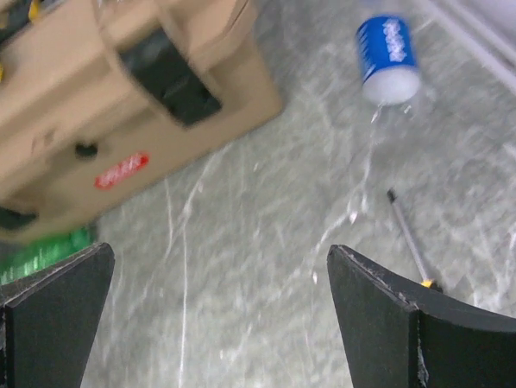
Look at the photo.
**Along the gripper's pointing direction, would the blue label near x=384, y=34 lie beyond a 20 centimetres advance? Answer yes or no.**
yes

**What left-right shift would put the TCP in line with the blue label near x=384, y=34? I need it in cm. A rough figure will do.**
16 centimetres right, more or less.

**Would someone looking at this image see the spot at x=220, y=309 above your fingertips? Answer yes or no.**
No.

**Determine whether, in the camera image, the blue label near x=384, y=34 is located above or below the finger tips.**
In the camera image, the blue label near x=384, y=34 is above the finger tips.

